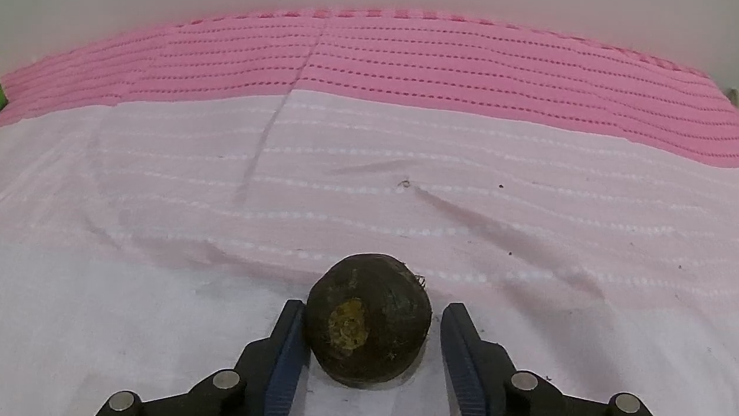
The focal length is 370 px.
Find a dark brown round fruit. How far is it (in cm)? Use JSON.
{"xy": [367, 324], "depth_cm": 9.6}
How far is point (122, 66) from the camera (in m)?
0.256
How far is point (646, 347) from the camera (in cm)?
11.1
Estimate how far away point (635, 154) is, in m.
0.189
